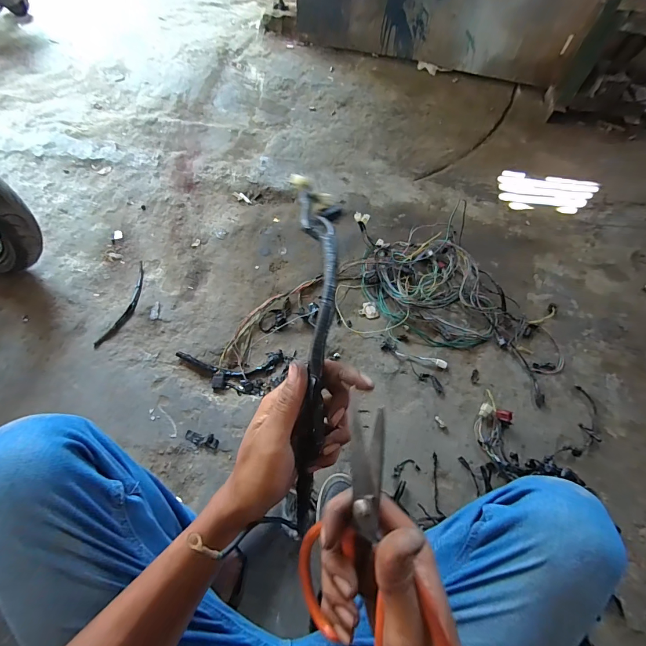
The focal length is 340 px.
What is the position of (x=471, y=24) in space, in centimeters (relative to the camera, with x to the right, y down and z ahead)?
(56.9, -114.3, 131.5)

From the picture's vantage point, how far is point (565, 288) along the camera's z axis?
3.339 feet

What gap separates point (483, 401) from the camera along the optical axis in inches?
33.07

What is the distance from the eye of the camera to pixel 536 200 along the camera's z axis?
3.888 ft

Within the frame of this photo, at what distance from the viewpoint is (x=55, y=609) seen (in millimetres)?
322

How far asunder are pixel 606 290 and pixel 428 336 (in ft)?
1.86

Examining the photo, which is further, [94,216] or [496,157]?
[496,157]

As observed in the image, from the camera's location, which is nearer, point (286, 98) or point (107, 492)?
point (107, 492)

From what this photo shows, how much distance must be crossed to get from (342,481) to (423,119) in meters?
1.34

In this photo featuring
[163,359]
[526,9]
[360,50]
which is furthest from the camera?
[360,50]

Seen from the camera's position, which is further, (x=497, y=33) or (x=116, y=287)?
(x=497, y=33)

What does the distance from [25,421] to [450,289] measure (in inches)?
37.13

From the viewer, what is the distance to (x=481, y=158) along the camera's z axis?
1.25 metres

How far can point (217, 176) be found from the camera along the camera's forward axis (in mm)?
1194

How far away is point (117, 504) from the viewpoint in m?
0.36

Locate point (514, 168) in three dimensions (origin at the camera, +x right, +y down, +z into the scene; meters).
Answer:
(0.685, -0.554, 1.233)

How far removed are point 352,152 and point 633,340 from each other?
1.05 m

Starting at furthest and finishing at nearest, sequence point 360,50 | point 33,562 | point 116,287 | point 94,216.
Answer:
1. point 360,50
2. point 94,216
3. point 116,287
4. point 33,562

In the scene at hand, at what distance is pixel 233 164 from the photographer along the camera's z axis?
1.23 metres

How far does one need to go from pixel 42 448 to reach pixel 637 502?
1.08 metres

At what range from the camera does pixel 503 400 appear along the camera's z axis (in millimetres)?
844

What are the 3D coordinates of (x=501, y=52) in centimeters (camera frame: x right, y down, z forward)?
(70.1, -106.4, 135.3)

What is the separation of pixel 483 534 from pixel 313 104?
1.53m
